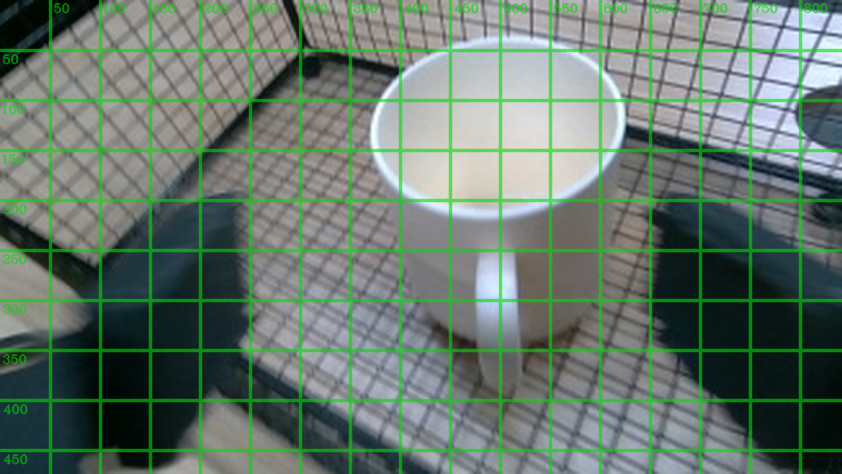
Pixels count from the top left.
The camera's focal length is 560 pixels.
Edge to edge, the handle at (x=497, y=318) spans 11 mm.
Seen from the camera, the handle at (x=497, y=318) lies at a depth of 153 mm.
